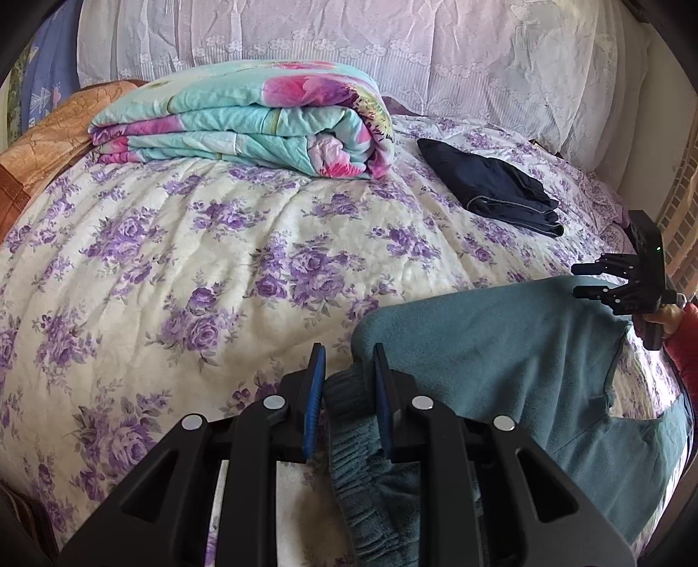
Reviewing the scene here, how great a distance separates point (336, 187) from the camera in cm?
26.5

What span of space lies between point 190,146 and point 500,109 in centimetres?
71.4

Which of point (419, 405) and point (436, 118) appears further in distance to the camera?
point (436, 118)

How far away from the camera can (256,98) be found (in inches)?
9.05

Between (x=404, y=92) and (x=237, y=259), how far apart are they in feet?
2.107

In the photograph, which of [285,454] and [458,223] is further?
[458,223]

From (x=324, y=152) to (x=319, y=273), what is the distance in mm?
158

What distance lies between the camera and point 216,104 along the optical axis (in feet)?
0.745

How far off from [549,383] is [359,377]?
0.138 m

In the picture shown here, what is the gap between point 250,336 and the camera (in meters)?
0.136

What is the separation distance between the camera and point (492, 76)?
45.4 centimetres

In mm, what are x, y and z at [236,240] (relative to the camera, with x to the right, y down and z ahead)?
(-80, -34, 183)

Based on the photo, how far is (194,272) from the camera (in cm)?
15.4

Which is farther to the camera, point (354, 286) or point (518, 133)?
point (518, 133)

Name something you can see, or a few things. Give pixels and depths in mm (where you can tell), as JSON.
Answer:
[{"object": "orange blanket", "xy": [47, 131]}, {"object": "purple-flowered cover", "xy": [218, 270], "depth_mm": 161}, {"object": "white lace cover", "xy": [393, 48]}]

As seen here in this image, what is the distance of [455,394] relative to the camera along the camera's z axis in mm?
128

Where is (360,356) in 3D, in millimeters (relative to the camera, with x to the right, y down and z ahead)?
(6, 33, 125)

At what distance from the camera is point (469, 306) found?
0.561 ft
